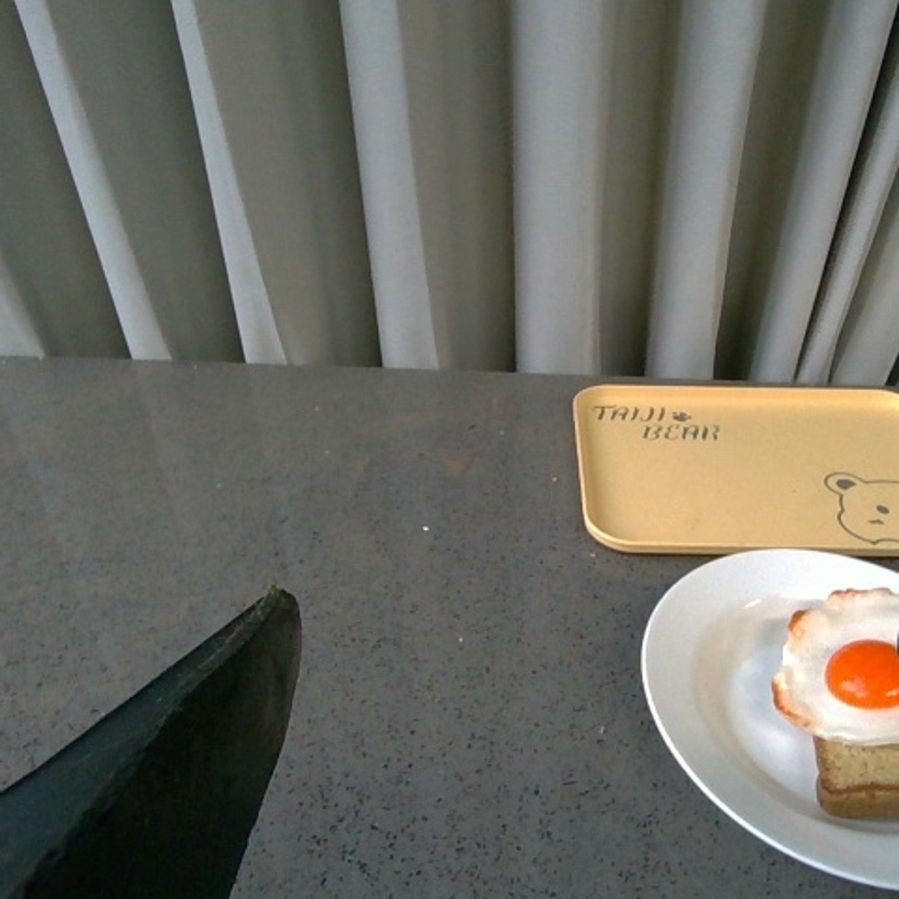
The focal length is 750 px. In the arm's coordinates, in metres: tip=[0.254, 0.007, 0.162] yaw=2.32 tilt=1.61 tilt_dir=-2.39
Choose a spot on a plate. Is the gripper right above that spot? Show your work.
Plate: pixel (716, 675)
Spot straight below the gripper: below the image
Gap right in the image ≈ 0.098 m
Gap up in the image ≈ 0.214 m
Image right, in the arm's axes = (cos(yaw), sin(yaw)) = (cos(2.32), sin(2.32)) = (-0.681, 0.732)
Image up, in the arm's axes = (-sin(yaw), cos(yaw)) = (-0.732, -0.681)
Move = gap right × image right + gap up × image up = 0.098 × (-0.681, 0.732) + 0.214 × (-0.732, -0.681) = (-0.223, -0.074) m
New position = tip + move = (0.254, 0.007) + (-0.223, -0.074) = (0.031, -0.067) m
Length of the move = √((-0.223)² + (-0.074)²) = 0.235 m
Lined up (within 0.02 m)? 0.235 ≥ 0.02, so no
